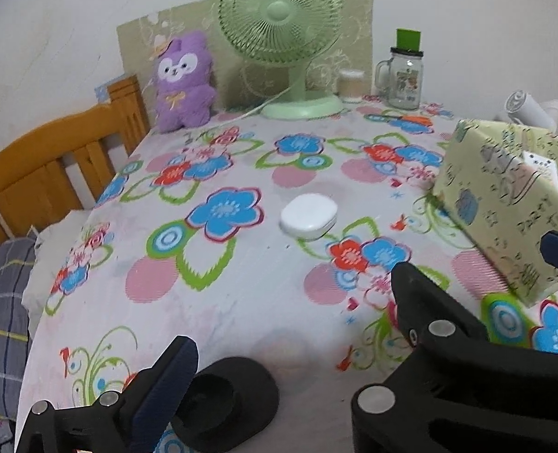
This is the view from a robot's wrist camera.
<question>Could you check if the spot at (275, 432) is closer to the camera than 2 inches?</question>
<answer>no</answer>
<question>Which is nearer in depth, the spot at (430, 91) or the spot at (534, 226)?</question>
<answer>the spot at (534, 226)</answer>
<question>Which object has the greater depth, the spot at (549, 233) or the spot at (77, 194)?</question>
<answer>the spot at (77, 194)</answer>
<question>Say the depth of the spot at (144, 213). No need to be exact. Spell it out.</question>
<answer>thirteen inches</answer>
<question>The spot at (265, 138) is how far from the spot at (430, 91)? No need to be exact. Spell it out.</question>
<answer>twenty-one inches</answer>
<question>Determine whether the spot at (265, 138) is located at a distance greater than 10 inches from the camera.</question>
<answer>yes</answer>
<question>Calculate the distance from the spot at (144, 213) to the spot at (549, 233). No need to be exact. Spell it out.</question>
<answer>fifteen inches</answer>
